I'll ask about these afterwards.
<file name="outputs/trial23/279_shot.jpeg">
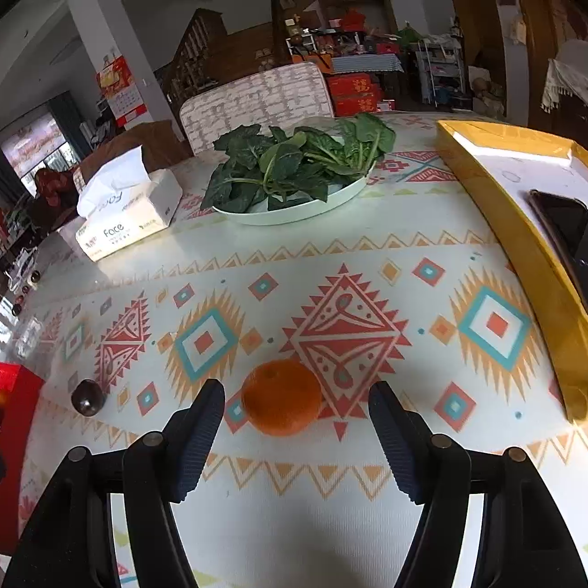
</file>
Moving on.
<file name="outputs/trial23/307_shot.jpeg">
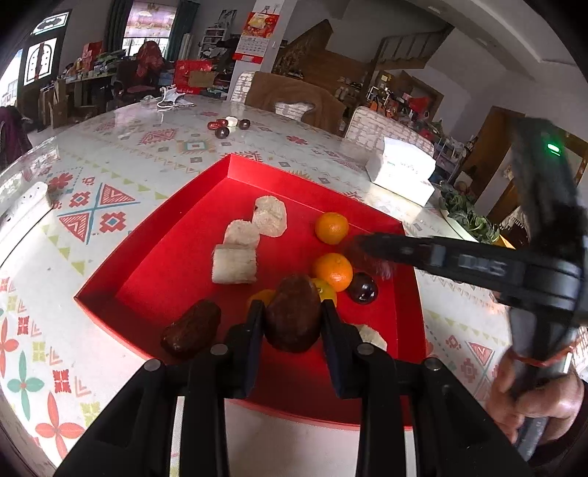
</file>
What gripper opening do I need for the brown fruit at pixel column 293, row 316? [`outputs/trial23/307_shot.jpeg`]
1.1 inches.
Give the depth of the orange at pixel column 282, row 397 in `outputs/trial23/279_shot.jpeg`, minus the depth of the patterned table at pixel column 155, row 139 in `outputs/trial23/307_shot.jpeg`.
-7.9 inches.
